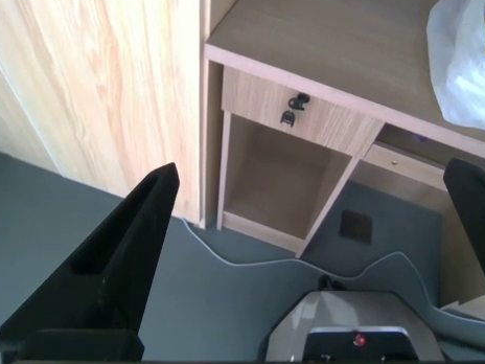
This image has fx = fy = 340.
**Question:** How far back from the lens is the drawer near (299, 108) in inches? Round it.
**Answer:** 21

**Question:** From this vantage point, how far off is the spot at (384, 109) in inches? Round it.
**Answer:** 20

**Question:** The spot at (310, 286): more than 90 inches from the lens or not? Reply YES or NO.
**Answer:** NO

